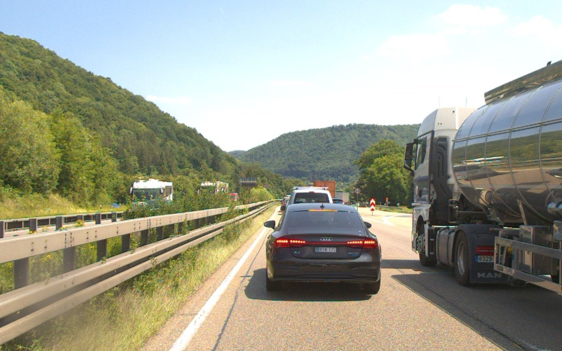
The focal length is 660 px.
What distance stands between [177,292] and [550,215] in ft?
18.4

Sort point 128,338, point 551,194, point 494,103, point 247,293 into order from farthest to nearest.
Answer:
point 494,103 > point 247,293 > point 551,194 > point 128,338

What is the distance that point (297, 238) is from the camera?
9684 millimetres

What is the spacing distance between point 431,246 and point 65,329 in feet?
32.2

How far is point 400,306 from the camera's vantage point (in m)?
9.42

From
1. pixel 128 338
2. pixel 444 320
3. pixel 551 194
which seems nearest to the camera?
pixel 128 338

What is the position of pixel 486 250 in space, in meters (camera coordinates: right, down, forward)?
(3.44, 1.20, 10.90)

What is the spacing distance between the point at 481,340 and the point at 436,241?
696 cm

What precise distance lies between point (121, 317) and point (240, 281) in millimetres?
5016

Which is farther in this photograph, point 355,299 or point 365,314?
point 355,299

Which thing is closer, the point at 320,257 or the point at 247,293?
the point at 320,257

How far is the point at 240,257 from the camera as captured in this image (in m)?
17.1

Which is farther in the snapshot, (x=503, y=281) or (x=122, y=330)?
(x=503, y=281)

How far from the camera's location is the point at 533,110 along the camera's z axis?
9259 millimetres

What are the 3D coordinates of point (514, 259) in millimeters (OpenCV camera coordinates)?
(3545, 1213, 9856)

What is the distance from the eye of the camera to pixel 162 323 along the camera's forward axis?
7715 millimetres

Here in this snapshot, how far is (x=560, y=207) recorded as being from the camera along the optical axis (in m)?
9.06

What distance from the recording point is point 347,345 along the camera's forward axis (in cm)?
689

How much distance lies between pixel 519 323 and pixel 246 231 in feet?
61.2

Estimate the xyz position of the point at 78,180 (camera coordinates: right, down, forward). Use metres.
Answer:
(-23.85, 0.64, 78.43)

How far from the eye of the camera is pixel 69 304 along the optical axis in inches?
245

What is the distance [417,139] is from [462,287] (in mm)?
5406

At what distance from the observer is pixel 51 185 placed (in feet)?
235
